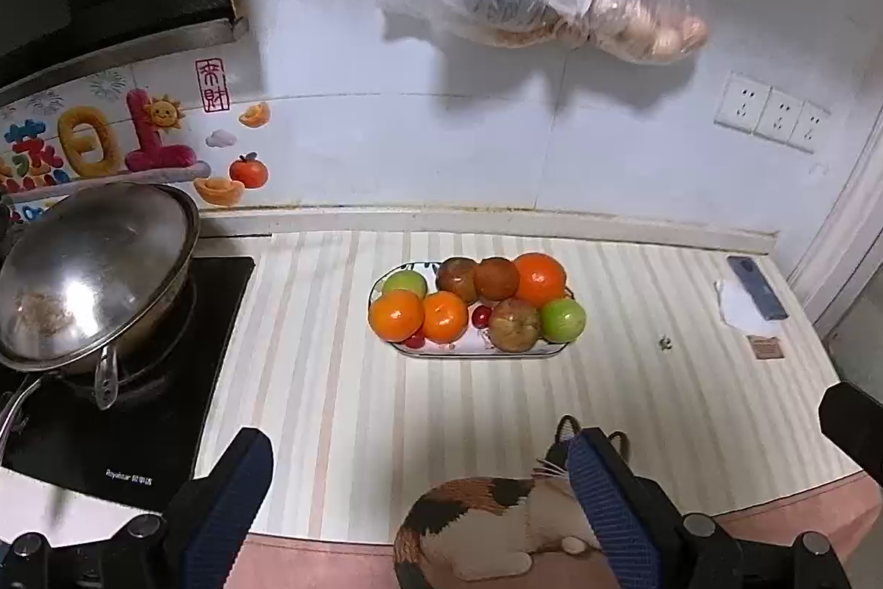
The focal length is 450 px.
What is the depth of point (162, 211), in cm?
49.1
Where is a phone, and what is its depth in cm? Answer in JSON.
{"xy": [744, 266], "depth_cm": 69.2}
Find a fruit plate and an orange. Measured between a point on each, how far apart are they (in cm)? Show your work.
Fruit plate: at (474, 343), depth: about 56.5 cm
Orange: at (396, 312), depth: about 51.1 cm
Difference in the image plane: about 10.2 cm
Depth difference = 56.5 - 51.1 = 5.4 cm
Distance = sqrt(difference in the image plane^2 + depth difference^2) = sqrt(10.2^2 + 5.4^2) = 11.5 cm
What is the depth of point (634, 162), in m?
0.62
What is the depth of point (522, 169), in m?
0.64
